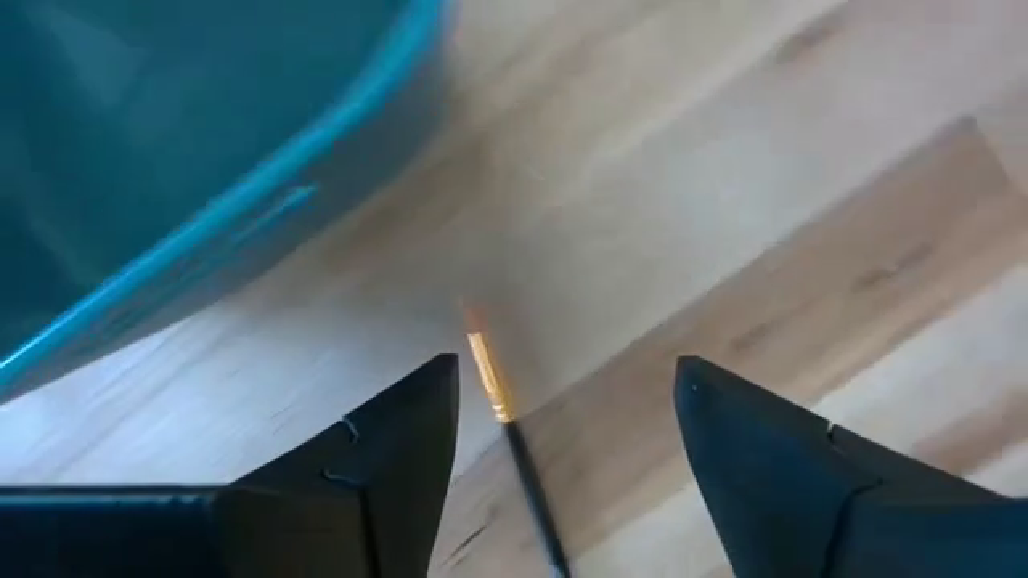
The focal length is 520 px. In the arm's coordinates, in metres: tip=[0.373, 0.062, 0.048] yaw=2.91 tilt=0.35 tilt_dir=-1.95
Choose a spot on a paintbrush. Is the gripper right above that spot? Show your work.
Paintbrush: at (498, 394)
Spot straight below the gripper: (546, 361)
Gap right in the picture: about -0.013 m
Gap up in the picture: about -0.010 m
Picture right, in the arm's axes = (cos(yaw), sin(yaw)) = (cos(2.91), sin(2.91)) = (-0.973, 0.230)
Picture up, in the arm's axes = (-sin(yaw), cos(yaw)) = (-0.230, -0.973)
Move = gap right * picture right + gap up * picture up = -0.013 * (-0.973, 0.230) + (-0.010) * (-0.230, -0.973) = (0.015, 0.007) m
Target = tip + move = (0.373, 0.062) + (0.015, 0.007) = (0.388, 0.069) m
Length of the move = sqrt(0.015^2 + 0.007^2) = 0.017 m
Lined up (within 0.02 m)? 0.017 < 0.02, so yes
